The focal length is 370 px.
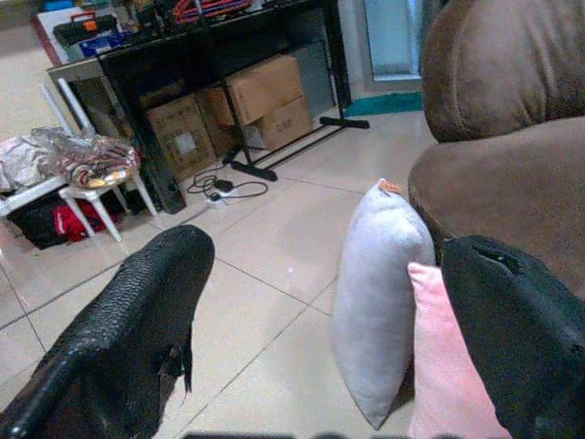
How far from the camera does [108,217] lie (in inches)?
59.74

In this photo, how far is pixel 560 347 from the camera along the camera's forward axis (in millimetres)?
61

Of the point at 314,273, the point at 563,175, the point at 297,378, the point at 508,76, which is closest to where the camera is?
the point at 563,175

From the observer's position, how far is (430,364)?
0.515 meters

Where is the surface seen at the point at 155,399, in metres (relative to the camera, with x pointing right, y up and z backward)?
(-0.026, -0.034, -0.069)

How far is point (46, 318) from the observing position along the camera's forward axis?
1229 millimetres

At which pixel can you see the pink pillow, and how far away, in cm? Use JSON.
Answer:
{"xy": [452, 374], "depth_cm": 48.2}

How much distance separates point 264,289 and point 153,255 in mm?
1043

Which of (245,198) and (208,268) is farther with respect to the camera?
(245,198)

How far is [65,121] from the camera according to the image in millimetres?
1833

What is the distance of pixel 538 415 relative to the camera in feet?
0.217

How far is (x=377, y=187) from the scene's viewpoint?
28.79 inches

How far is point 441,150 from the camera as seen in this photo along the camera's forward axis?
2.449 feet

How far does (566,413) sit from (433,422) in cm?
55.2

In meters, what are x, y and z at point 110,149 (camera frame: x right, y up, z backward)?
(-0.738, 0.279, -1.459)

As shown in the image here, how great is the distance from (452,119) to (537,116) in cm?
18.1

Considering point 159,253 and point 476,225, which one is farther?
point 476,225

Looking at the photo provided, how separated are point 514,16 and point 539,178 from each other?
361mm
